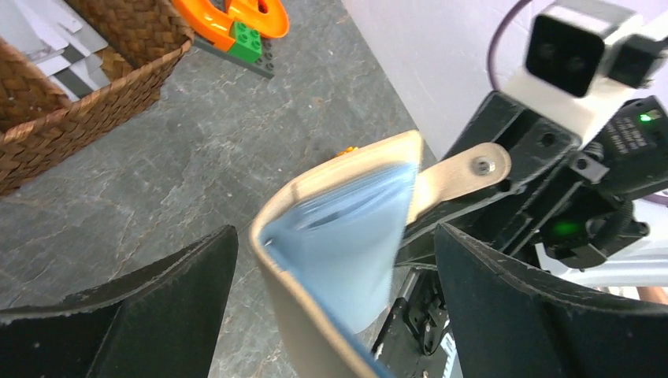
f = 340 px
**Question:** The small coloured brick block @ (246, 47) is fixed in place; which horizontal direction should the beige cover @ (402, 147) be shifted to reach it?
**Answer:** left

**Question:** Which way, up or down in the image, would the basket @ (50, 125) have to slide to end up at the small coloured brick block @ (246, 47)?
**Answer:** up

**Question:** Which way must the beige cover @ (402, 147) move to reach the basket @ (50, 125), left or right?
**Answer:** left

